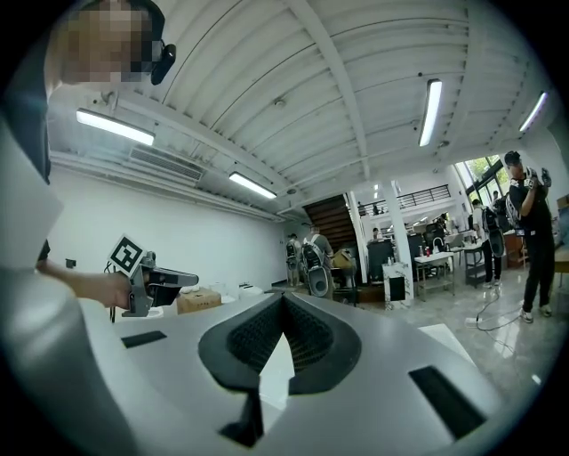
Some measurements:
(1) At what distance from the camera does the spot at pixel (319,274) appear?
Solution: 2.12 meters
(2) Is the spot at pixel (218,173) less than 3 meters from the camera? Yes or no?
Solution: yes
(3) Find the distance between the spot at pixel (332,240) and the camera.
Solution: 4.61 meters
